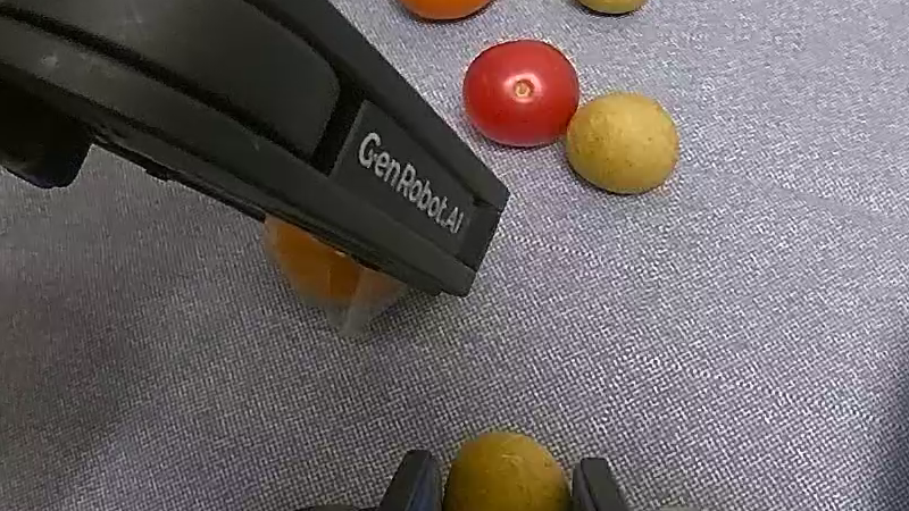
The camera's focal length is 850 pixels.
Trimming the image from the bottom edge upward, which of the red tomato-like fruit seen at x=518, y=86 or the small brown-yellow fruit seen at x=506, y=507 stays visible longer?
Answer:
The red tomato-like fruit.
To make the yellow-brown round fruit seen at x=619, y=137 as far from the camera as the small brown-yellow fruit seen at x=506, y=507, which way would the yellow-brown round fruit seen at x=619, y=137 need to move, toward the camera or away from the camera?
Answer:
Toward the camera.
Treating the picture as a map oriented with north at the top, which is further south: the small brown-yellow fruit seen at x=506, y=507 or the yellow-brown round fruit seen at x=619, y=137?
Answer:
The small brown-yellow fruit.
